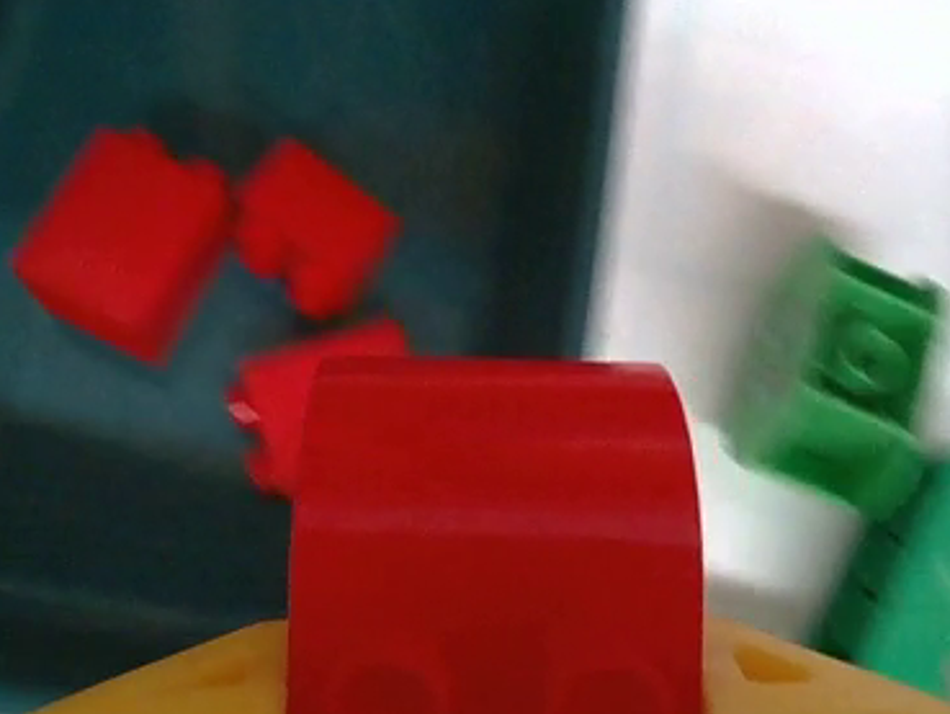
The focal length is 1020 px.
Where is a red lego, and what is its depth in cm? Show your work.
Position in the image: (498, 712)
Edge pixels: (289, 639), (701, 639)
Size in the image = 701 − 289 = 412 px
Actual size ≈ 2.6 cm
Distance = focal length × actual size ÷ size in the image = 1020 × 2.6 ÷ 412 = 6.4 cm
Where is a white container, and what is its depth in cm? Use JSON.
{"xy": [910, 47], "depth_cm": 30.6}
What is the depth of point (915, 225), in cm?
30.0
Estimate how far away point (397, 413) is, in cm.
7.2
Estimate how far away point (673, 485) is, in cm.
6.7
